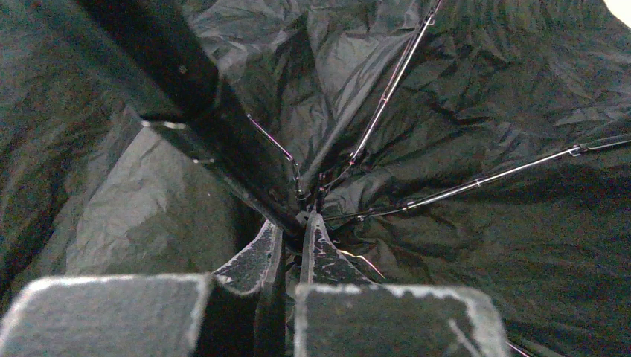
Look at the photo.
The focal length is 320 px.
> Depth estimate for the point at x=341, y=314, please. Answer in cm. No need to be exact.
3 centimeters
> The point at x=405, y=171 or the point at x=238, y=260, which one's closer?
The point at x=238, y=260
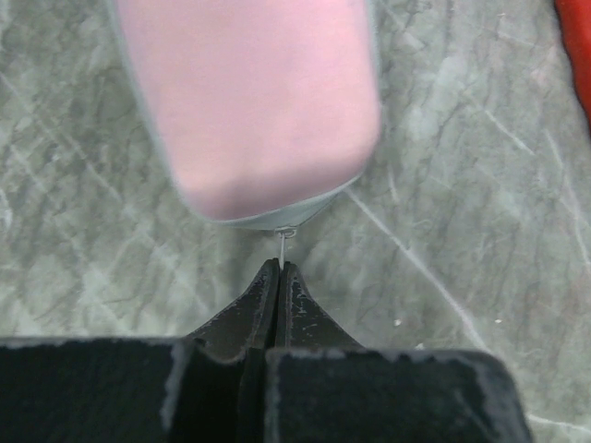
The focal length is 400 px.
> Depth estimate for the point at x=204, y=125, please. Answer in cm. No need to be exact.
12 centimeters
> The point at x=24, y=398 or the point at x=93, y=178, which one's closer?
The point at x=24, y=398
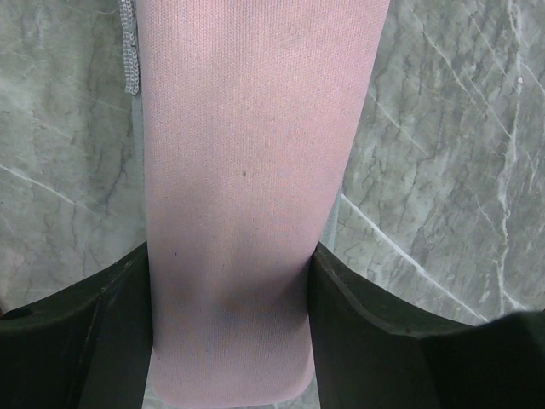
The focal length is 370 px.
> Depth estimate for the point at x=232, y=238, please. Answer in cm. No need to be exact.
11 centimeters
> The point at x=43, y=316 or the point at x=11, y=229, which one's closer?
The point at x=43, y=316
